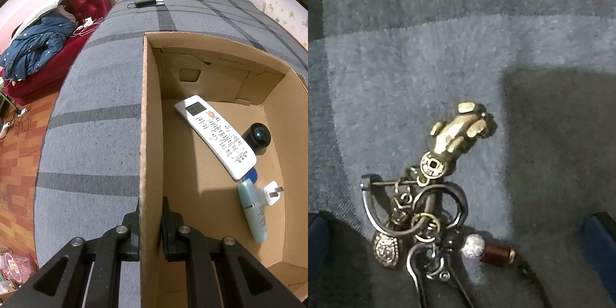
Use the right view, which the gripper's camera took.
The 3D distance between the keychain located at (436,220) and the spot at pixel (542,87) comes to 56 millimeters.
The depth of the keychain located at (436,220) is 98 millimeters.
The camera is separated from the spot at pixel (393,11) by 96 millimeters.
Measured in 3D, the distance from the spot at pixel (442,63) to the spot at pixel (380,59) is 21 millimeters.
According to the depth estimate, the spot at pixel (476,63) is 98 millimeters from the camera.
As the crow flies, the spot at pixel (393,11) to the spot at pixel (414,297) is 99 millimeters.
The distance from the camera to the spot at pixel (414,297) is 100 millimeters.
